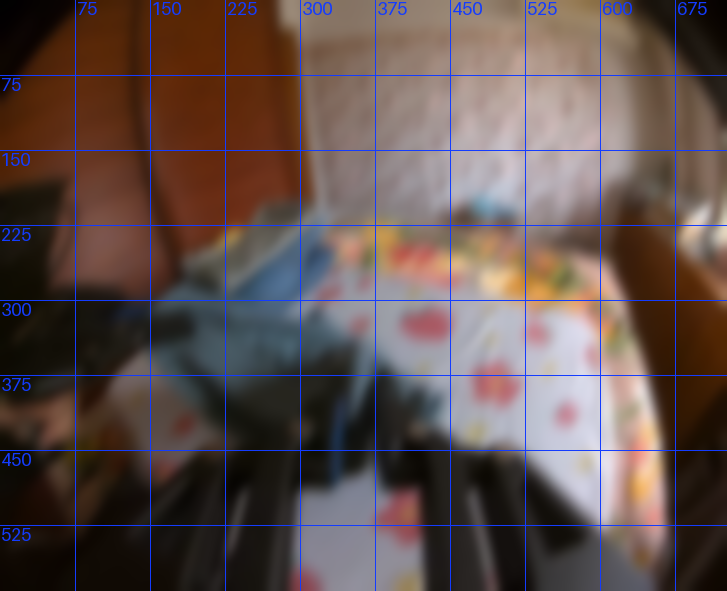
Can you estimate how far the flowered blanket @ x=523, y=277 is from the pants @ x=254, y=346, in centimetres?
108.1
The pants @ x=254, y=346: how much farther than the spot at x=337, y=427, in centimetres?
9.1
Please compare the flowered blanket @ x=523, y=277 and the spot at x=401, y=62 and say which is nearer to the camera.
flowered blanket @ x=523, y=277
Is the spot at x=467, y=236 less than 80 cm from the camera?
no
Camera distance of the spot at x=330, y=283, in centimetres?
50.9
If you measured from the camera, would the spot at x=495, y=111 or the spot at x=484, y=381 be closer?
spot at x=484, y=381
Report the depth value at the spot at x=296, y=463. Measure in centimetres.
6.9
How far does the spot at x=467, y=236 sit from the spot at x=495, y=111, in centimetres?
101.8
